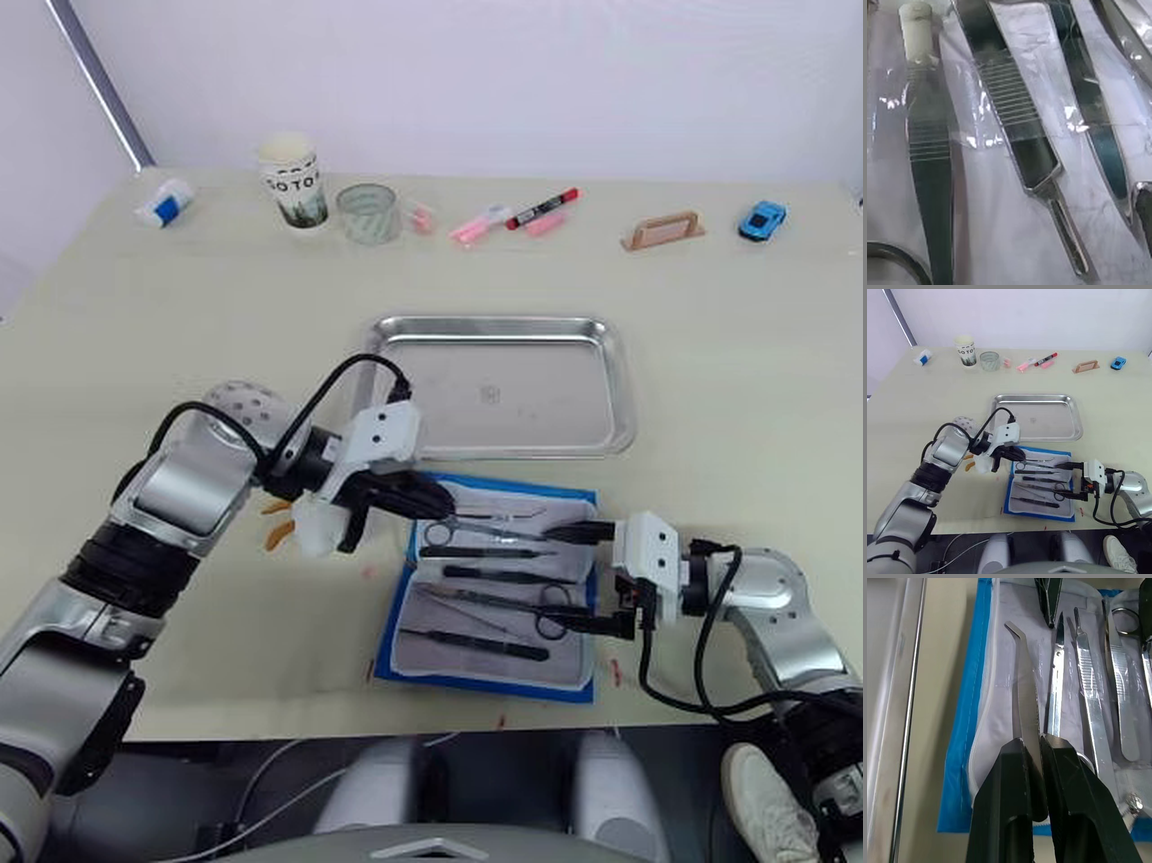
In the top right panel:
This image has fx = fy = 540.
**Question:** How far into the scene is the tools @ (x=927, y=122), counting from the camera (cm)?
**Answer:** 11.7 centimetres

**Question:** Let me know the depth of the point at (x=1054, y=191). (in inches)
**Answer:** 4.4 inches

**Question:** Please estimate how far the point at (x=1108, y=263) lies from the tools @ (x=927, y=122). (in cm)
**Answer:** 4.7 centimetres

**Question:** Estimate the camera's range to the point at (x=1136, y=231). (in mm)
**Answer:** 106 millimetres

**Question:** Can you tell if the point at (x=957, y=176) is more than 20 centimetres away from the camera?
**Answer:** no

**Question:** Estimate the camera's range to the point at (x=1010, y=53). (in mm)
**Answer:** 137 millimetres

